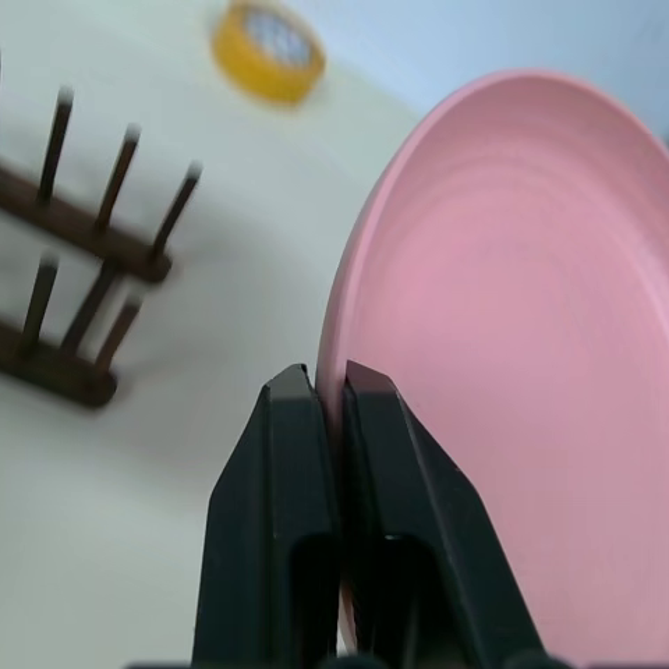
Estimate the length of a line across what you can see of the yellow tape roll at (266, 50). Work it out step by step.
True size ≈ 10.3 cm
Opposite edges: (221, 23), (315, 80)
Apparent size = √((315 − 221)² + (80 − 23)²) = 110 px
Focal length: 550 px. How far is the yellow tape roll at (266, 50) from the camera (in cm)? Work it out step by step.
Distance from the camera = focal length × true size ÷ apparent size = 550 × 10.3 ÷ 110 = 51.5 cm
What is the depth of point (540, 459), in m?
0.15
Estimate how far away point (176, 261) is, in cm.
37.8
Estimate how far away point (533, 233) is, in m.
0.16
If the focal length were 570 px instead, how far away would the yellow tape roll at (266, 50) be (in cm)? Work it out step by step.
Distance from the camera = focal length × true size ÷ apparent size = 570 × 10.3 ÷ 110 = 53.4 cm
